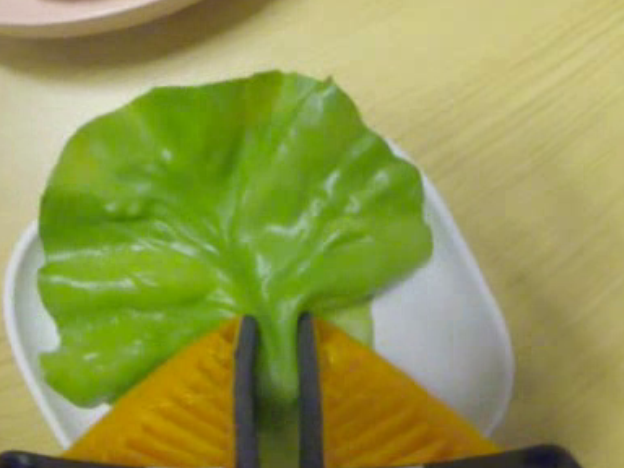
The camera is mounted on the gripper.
depth of the surface at (569, 96) - 18.7cm
distance from the surface at (325, 124) to the white tray near (450, 311) - 7.7cm
d(the green lettuce leaf near (225, 213), the surface at (28, 208)) - 6.9cm
the white tray near (450, 311) depth from viewpoint - 16.3cm
camera depth of the green lettuce leaf near (225, 213) - 15.1cm
farther item, the surface at (168, 465) vs the surface at (43, 54) - the surface at (43, 54)
true distance the surface at (569, 96) to the surface at (8, 65) - 21.7cm
lens-to-surface at (8, 65) distance - 16.4cm
